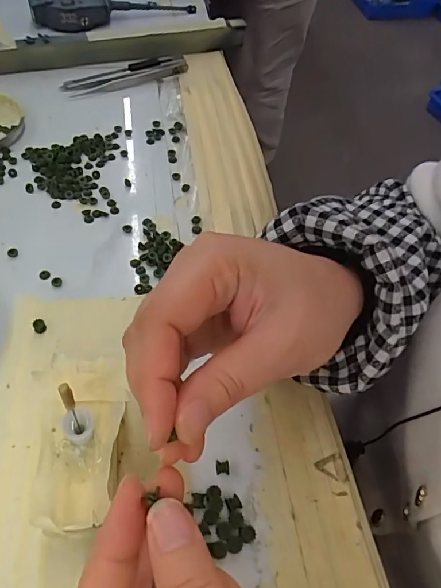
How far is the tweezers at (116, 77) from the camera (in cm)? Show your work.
Opposite edges: (61, 91), (185, 59)
Physical span across the view ≈ 12.9 cm
Span in pixels = sqrt((185 - 61)^2 + (91 - 59)^2) = 128 px
Focal length ≈ 440 px
Depth = focal length * physical span / span in pixels = 440 * 12.9 / 128 = 44.3 cm
